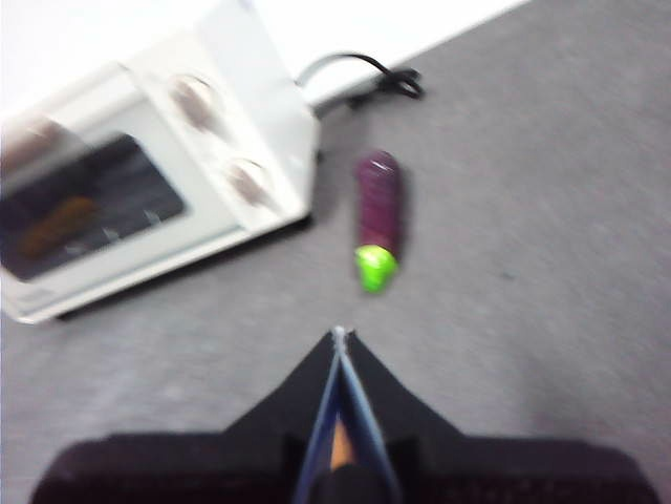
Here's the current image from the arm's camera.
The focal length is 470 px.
How far left/right must the TCP travel to sit in line with the oven at [158, 169]? Answer in inches.

left: 6.3

How far laterally do the gripper fingers have to travel to be aligned with the eggplant at [377, 215]? Answer in inches.

right: 1.1

would 18in of forward travel leave the gripper short of the eggplant at [377, 215]

no

How far forward is the oven at [158, 169], measured from the fingertips along where the gripper points? Answer in inches. Digits only.

11.7

